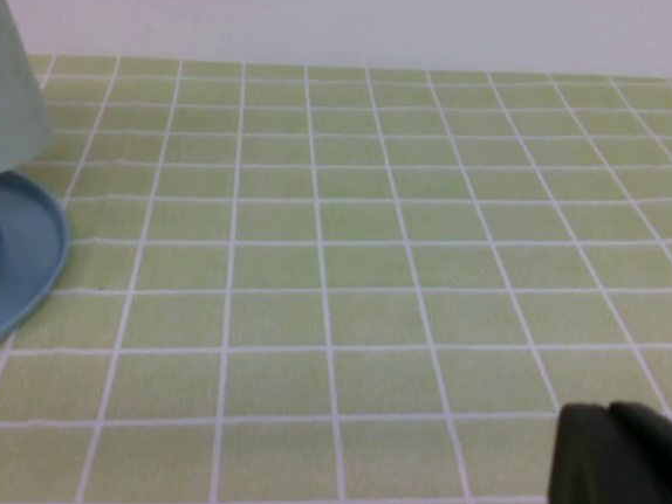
What's the z-distance of the point at (221, 253) from the camera?
a. 1360 millimetres
b. 211 millimetres
c. 730 millimetres
d. 392 millimetres
-> d
I want the one farther from the camera, the point at (81, 183) or the point at (541, 43).
a. the point at (81, 183)
b. the point at (541, 43)
-> b
Would you say the point at (301, 89) is behind the point at (178, 246), depth-wise, from the camera's view?
a. No
b. Yes
-> b
Under 200 millimetres from the camera, the point at (289, 95)?
a. No
b. Yes
-> a
